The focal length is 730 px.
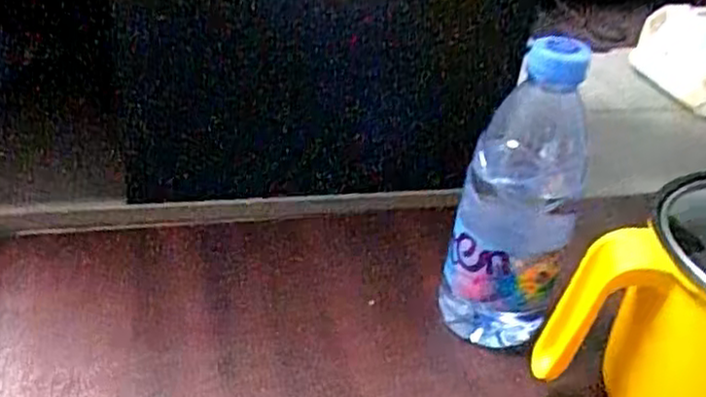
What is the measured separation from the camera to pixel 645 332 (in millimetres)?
408

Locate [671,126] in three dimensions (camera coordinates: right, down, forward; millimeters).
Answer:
(349, -77, 858)

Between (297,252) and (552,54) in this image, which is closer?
(552,54)

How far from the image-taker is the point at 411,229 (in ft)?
2.133

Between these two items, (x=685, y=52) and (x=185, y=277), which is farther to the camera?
(x=685, y=52)

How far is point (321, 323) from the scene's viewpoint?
0.674 metres

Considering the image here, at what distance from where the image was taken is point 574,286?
42.2 cm

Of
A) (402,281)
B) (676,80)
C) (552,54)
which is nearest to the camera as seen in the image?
(552,54)

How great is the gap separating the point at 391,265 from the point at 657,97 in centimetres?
40.3

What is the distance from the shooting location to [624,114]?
34.28 inches

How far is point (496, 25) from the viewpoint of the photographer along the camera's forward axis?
0.621 meters

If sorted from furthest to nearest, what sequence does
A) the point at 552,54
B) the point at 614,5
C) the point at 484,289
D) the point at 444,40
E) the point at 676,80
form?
1. the point at 614,5
2. the point at 676,80
3. the point at 444,40
4. the point at 484,289
5. the point at 552,54

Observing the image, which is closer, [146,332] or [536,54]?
[536,54]

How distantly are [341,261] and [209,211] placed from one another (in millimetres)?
130

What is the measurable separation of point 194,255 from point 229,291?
0.053 metres

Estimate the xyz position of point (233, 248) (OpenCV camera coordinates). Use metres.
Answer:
(-0.100, 0.042, 0.605)

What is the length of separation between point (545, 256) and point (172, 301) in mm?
332

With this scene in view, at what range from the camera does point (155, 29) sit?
0.335m

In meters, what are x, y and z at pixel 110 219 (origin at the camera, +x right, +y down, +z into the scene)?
(-0.191, 0.016, 0.561)

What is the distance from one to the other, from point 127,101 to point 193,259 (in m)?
0.200

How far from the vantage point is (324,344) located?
691 mm

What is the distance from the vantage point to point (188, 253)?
599 mm

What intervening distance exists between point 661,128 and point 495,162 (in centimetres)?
48.4
